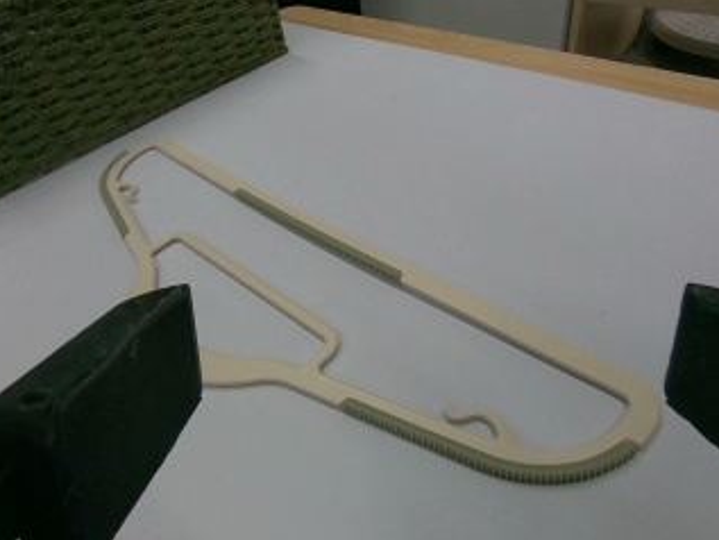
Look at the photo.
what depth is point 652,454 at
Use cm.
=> around 18.2 centimetres
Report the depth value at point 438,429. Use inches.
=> around 8.0 inches
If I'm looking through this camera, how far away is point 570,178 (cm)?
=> around 31.0 centimetres
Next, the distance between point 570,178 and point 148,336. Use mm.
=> around 295 millimetres
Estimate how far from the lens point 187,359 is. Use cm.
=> around 8.7 centimetres
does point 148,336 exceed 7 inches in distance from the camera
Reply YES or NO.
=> NO
